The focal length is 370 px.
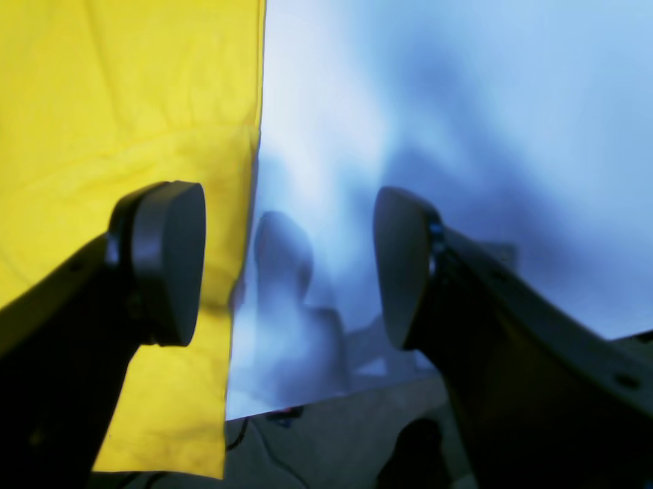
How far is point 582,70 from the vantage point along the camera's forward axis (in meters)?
0.148

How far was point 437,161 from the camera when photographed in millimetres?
156

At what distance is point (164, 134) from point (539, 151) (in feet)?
0.500

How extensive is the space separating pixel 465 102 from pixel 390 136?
31 mm

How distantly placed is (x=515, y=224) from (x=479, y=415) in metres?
0.104

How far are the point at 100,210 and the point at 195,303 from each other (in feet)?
0.318

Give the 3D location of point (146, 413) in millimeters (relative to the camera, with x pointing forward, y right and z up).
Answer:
(184, -94, -88)

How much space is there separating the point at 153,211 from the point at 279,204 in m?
0.082

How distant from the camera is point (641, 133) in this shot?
0.500 ft

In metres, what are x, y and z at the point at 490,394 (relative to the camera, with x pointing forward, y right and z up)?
(0.073, 0.030, -0.028)

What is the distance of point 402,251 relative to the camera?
0.096 m

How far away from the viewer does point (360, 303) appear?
168mm

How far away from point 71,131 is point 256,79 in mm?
89

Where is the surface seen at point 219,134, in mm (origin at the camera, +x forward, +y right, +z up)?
(154, -46, 47)

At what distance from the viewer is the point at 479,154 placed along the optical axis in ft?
0.508

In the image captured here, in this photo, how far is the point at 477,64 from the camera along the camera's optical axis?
148mm

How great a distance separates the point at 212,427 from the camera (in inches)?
7.25

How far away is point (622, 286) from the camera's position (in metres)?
0.164
